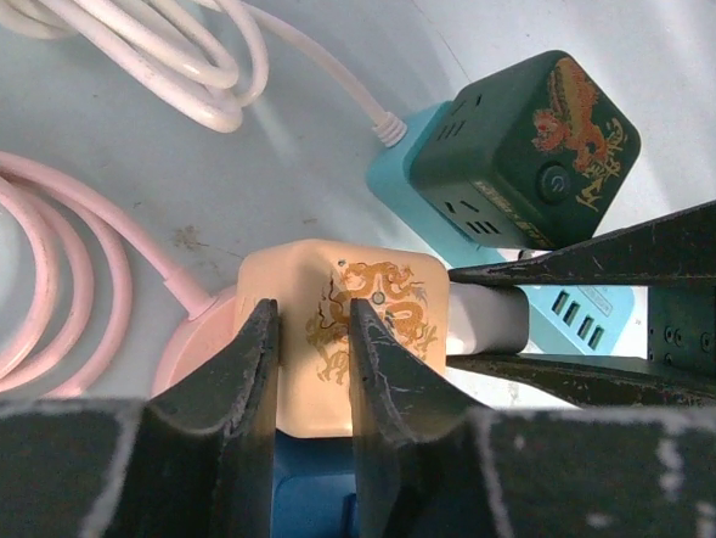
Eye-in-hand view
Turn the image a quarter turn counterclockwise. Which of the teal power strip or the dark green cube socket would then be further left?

the dark green cube socket

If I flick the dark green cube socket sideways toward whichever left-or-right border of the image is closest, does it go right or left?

right

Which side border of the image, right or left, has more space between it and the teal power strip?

left

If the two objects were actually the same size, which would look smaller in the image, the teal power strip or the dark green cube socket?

the teal power strip

